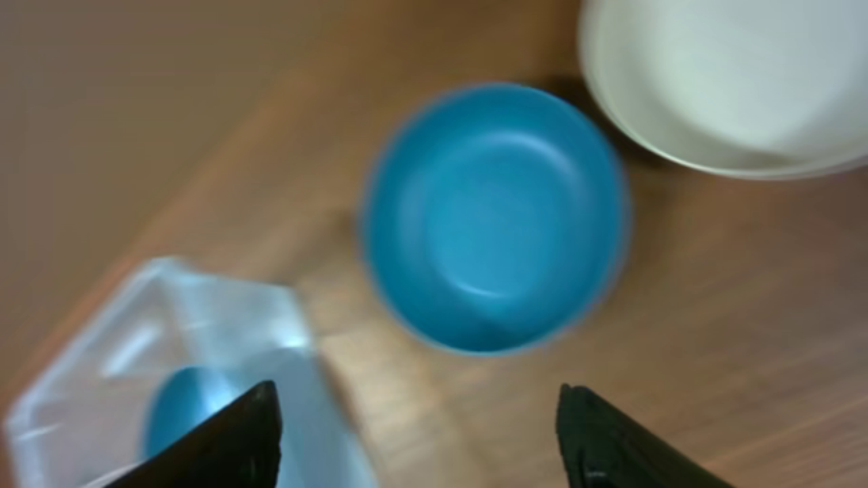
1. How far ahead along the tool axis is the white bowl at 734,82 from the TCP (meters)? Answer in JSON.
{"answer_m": 0.254}
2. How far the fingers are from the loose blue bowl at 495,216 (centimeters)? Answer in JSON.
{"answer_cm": 28.5}
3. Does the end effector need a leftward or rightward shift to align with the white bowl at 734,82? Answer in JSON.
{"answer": "right"}
